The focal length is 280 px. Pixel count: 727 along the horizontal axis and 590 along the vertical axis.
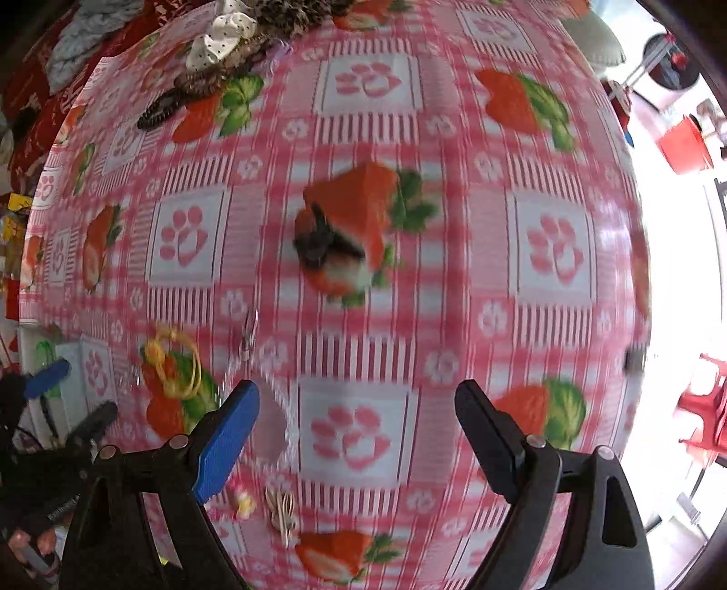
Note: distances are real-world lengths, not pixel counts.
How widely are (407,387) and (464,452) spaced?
0.060m

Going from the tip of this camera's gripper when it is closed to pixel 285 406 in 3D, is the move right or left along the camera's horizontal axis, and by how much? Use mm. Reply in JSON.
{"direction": "left", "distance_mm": 45}

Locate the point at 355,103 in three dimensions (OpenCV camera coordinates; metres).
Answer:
(-0.001, -0.143, 0.155)

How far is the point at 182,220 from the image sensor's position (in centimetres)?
16.9

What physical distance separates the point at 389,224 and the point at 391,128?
0.227ft

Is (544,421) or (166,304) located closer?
(544,421)

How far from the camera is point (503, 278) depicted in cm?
14.7

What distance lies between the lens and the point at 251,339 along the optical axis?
0.535 ft

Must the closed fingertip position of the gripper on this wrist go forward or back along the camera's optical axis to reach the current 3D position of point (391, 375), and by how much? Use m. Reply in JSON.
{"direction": "forward", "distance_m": 0.025}

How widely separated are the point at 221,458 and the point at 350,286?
0.111m

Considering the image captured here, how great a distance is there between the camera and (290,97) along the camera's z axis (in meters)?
0.161

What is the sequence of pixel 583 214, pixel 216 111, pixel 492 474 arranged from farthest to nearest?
1. pixel 216 111
2. pixel 583 214
3. pixel 492 474

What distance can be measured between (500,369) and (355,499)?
0.126 metres

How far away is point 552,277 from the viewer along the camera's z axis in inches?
5.66

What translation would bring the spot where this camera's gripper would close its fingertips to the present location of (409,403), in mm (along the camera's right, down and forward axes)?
(29, 18, 24)

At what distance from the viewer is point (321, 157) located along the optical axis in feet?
0.519

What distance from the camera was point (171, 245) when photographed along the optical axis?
170 mm

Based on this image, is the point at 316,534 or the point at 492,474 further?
the point at 316,534

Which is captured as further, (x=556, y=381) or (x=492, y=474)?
(x=556, y=381)

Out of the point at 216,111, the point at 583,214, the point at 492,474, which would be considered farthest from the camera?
the point at 216,111

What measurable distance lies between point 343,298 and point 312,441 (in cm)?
9.0

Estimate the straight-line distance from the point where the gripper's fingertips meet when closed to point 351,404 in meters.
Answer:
0.033

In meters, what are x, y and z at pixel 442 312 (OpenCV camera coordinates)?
(0.048, 0.002, 0.151)

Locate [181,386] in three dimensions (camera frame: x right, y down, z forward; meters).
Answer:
(-0.127, 0.056, 0.169)

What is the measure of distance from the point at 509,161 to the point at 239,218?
0.596 ft

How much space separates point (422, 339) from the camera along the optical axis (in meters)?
0.152

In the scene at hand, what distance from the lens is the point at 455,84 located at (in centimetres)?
14.7
